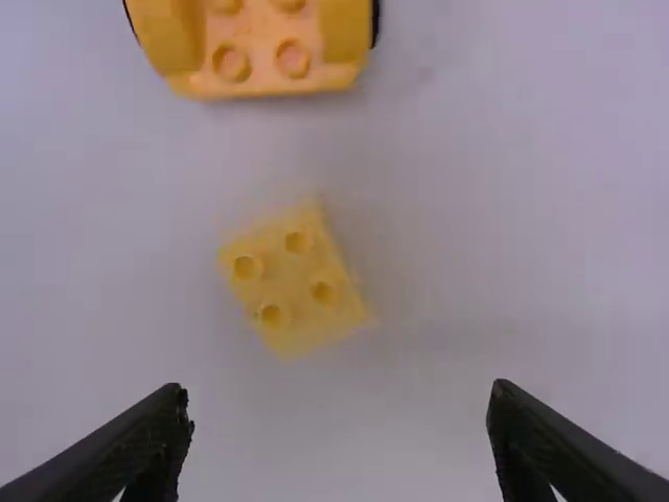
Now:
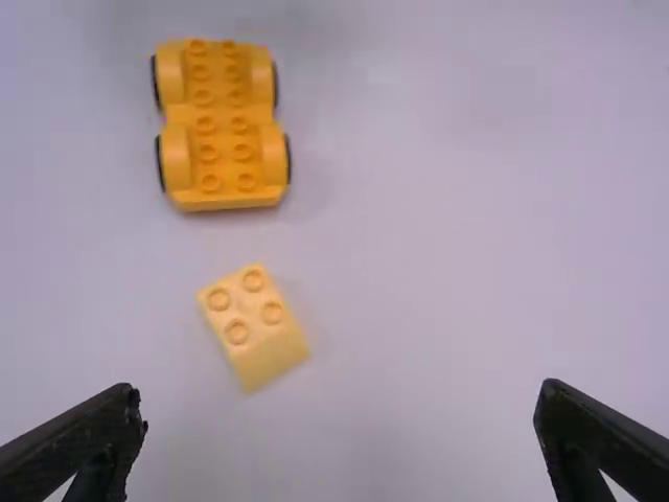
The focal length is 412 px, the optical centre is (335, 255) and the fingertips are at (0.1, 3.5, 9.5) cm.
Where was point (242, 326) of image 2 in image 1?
[279, 300]
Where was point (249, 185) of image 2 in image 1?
[297, 65]
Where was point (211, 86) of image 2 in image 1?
out of view
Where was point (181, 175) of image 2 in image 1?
[172, 49]
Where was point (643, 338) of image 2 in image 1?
out of view
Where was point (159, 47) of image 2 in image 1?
out of view
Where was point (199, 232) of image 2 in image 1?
[229, 125]
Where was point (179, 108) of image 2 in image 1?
out of view
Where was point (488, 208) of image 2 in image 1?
out of view
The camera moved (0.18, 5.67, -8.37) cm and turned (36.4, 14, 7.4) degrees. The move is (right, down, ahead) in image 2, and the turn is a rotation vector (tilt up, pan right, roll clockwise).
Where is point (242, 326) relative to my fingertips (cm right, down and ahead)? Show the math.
Same point in image 1: (279, 300)
Lens distortion: small
Corrected for the turn = (279, 300) rotated by (-36.4, -14, -7.4) degrees = (156, 676)
Parallax in y = 676 - 326 = 350 px
Pixels from centre = 676 - 255 = 421 px
Depth = (focal length × move down - pixels from centre × move ahead) / parallax = (412 × 5.67 - 421 × (-8.37)) / 350 = (2336.04 - (-3523.77)) / 350 = 5859.81 / 350 = 16.7 cm
Right of the camera = (x - centre x) × depth / focal length = (242 - 335) × 16.7 / 412 = -3.8 cm
Down from the camera = (y - centre y) × depth / focal length = (326 - 255) × 16.7 / 412 = 2.9 cm
From the fingertips = (right, down, depth) - fingertips = (-3.8, 2.9, 16.7) - (0.1, 3.5, 9.5) = (-3.9, -0.6, 7.2) cm
Between the fingers? no
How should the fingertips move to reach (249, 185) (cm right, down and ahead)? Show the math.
Same point in image 1: (297, 65)
Lens distortion: small
Corrected for the turn = (297, 65) rotated by (-36.4, -14, -7.4) degrees = (187, 351)
Parallax in y = 351 - 185 = 166 px
Pixels from centre = 351 - 255 = 96 px
Depth = (focal length × move down - pixels from centre × move ahead) / parallax = (412 × 5.67 - 96 × (-8.37)) / 166 = (2336.04 - (-803.52)) / 166 = 3139.56 / 166 = 18.9 cm
Right of the camera = (x - centre x) × depth / focal length = (249 - 335) × 18.9 / 412 = -3.9 cm
Down from the camera = (y - centre y) × depth / focal length = (185 - 255) × 18.9 / 412 = -3.2 cm
From the fingertips = (right, down, depth) - fingertips = (-3.9, -3.2, 18.9) - (0.1, 3.5, 9.5) = (-4.0, -6.7, 9.4) cm
Between the fingers? no
